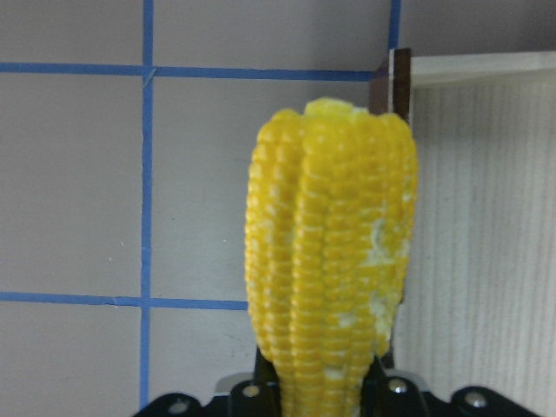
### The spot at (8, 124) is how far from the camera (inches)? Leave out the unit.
16.2

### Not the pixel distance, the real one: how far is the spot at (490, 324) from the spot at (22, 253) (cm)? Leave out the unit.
48.6

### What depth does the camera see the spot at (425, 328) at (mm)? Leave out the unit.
414

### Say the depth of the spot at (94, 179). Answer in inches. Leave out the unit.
16.4

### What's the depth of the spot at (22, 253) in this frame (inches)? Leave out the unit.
16.8

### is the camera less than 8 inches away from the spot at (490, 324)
nope

